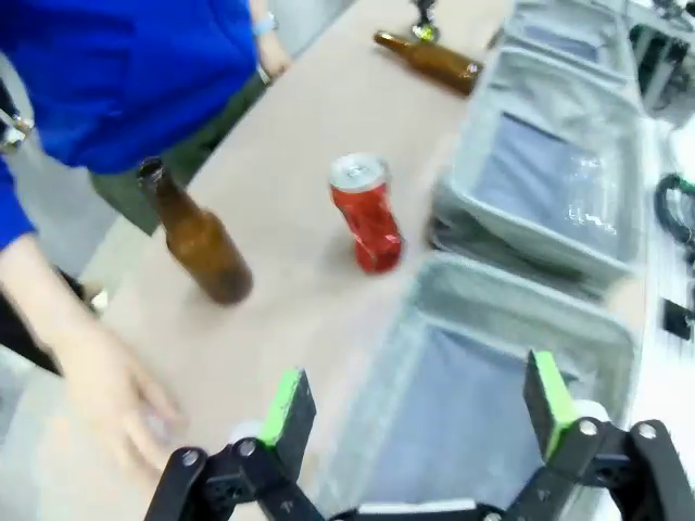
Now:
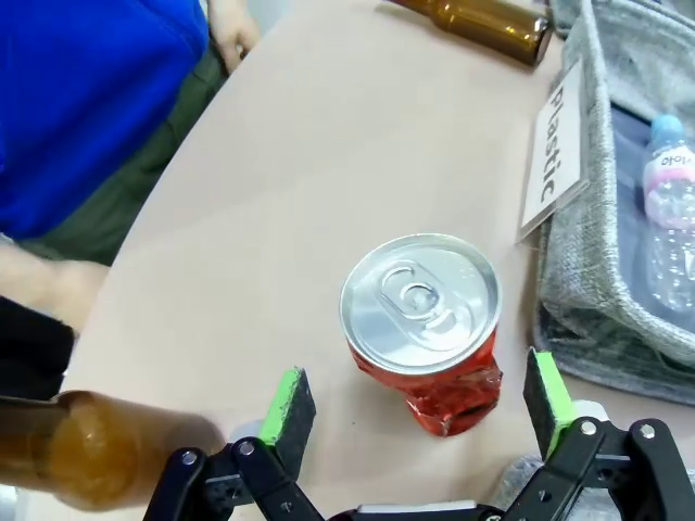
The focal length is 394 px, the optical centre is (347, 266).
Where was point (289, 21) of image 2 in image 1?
[315, 51]
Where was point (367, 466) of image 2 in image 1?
[333, 290]
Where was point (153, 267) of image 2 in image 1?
[219, 188]
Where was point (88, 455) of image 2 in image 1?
[210, 222]
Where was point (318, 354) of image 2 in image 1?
[314, 233]
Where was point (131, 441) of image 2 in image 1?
[225, 230]
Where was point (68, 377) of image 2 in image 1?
[150, 248]
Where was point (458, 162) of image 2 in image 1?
[406, 146]
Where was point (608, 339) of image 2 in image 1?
[476, 237]
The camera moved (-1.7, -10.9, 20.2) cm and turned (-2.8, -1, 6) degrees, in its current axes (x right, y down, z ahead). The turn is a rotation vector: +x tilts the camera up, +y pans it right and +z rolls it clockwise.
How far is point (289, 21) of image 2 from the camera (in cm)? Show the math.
In image 1: (315, 51)
Lens distortion: too large to triangulate
Depth ≈ 40.3 cm
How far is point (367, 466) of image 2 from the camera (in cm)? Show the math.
In image 1: (333, 290)
Lens distortion: too large to triangulate
Depth ≈ 20.7 cm
